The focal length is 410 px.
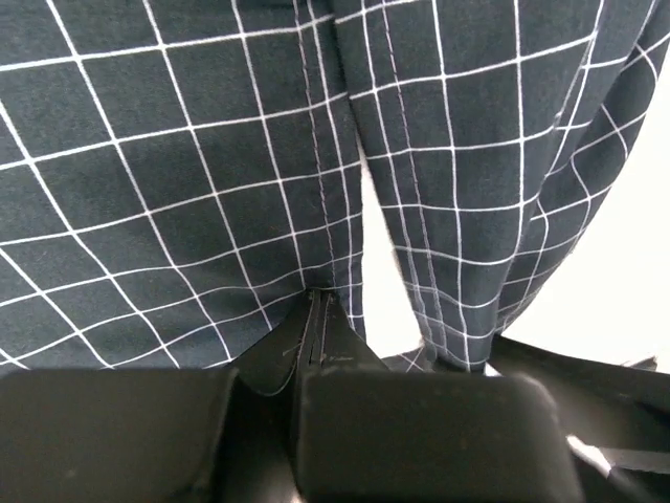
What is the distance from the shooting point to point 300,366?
8.2cm

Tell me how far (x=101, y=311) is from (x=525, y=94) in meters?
0.123

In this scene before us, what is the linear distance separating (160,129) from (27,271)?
4.9 cm

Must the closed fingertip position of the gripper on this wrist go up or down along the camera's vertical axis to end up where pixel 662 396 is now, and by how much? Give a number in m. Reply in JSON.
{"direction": "down", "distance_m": 0.026}

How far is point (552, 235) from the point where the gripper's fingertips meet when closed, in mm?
89

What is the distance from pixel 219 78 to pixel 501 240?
85 mm

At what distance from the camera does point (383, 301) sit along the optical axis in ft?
0.525

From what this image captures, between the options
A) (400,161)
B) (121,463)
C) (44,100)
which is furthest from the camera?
(400,161)

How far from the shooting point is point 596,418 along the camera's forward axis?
0.440 ft

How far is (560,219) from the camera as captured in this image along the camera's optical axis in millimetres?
148

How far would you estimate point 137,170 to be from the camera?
9.4cm

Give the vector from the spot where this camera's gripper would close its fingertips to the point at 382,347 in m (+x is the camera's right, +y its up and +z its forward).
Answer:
(0.027, -0.023, 0.030)

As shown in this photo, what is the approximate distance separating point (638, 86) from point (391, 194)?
0.286 ft

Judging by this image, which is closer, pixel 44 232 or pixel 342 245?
pixel 44 232

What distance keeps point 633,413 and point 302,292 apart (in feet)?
0.358

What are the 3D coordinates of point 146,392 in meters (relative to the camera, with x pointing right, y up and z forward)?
(-0.015, -0.011, 0.033)

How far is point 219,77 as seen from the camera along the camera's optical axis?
0.090 meters

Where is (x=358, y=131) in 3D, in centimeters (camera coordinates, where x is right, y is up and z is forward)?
(0.6, 3.4, 11.2)

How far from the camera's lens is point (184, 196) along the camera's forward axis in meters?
0.102

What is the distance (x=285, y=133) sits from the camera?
10.2 cm

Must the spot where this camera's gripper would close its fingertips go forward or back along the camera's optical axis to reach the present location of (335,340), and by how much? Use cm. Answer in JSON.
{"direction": "back", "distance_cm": 5.2}

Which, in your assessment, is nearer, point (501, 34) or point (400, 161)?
point (501, 34)

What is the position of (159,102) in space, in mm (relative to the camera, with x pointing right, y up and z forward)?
(-38, 33, 88)

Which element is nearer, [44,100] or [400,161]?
[44,100]

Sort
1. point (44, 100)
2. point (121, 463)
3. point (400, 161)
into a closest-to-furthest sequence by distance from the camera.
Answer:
point (121, 463)
point (44, 100)
point (400, 161)

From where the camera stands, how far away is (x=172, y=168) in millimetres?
97
